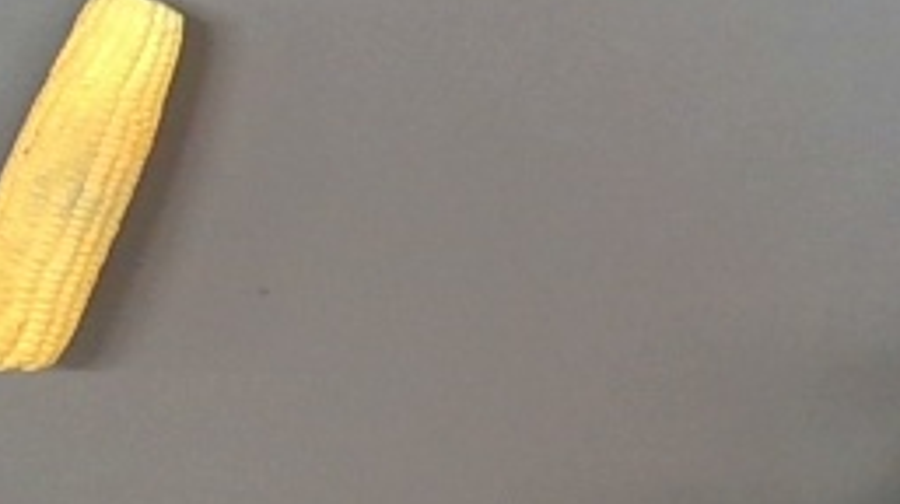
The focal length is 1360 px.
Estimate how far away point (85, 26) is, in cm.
50.9
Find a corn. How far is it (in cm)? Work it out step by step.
Location: (50, 222)
Edges: (11, 158), (124, 205)
Size in the image = √((124 - 11)² + (205 - 158)²) = 122 px
Physical size ≈ 4.6 cm
Distance from the camera = focal length · physical size / size in the image = 1360 · 4.6 / 122 = 51.3 cm
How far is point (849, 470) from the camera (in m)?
0.559
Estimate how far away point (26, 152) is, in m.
0.510
